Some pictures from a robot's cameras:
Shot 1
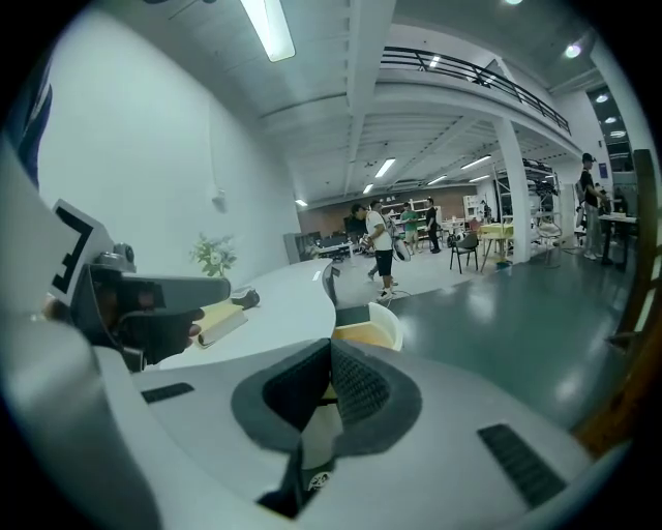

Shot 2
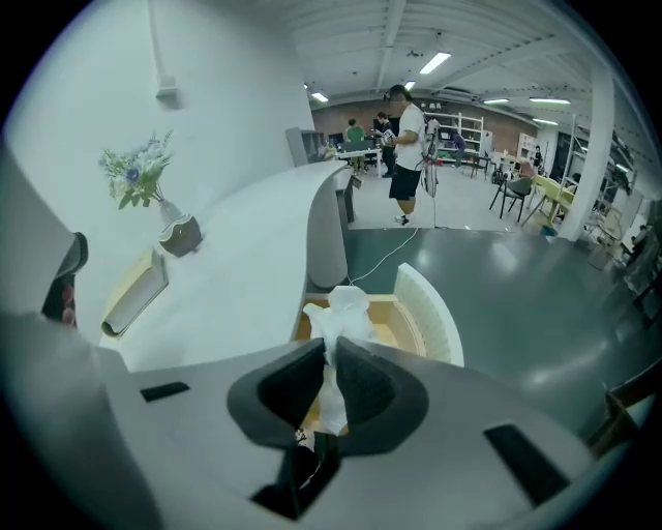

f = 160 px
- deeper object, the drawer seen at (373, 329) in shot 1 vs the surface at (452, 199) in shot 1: The surface at (452, 199) in shot 1
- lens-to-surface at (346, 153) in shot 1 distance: 3.00 m
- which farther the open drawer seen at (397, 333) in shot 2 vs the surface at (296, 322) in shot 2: The open drawer seen at (397, 333) in shot 2
